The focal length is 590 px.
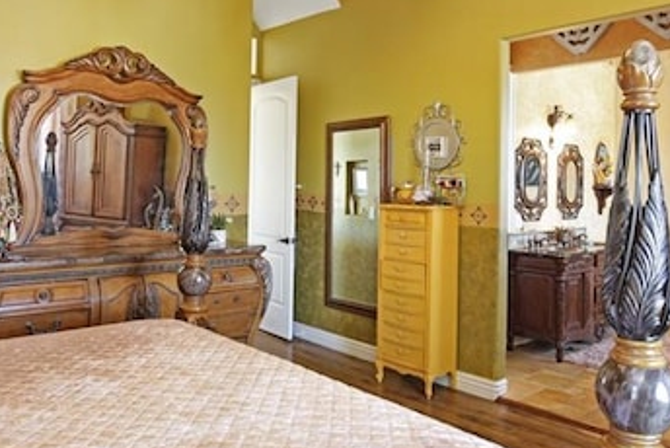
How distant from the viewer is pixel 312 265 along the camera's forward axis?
5216 millimetres

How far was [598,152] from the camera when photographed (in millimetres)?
6138

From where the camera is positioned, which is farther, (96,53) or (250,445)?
(96,53)

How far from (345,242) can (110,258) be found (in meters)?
2.17

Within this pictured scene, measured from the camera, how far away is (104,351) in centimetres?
189

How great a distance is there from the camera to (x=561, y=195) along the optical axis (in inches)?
228

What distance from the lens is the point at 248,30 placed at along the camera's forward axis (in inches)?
164

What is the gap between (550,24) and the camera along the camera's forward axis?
3507mm

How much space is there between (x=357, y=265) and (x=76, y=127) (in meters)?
2.45

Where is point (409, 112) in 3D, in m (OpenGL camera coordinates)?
(0.55, 0.84, -4.32)

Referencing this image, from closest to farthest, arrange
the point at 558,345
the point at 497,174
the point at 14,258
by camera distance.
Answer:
the point at 14,258 < the point at 497,174 < the point at 558,345

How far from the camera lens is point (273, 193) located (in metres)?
5.21

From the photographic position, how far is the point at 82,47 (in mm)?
3396

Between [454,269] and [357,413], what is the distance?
2699mm

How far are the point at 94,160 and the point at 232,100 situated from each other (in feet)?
3.61

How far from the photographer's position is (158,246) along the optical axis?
12.2ft

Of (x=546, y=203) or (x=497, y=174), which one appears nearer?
(x=497, y=174)

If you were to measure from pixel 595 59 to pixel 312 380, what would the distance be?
3.85 meters

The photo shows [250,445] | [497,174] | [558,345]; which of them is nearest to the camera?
[250,445]

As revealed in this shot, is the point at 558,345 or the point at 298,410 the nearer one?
the point at 298,410

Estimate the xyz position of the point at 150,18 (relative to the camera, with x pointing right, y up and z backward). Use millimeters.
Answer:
(-1209, 1351, -3680)

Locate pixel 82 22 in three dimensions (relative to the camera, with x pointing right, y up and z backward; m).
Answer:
(-1.53, 1.22, -3.38)

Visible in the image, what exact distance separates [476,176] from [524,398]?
1.47 metres
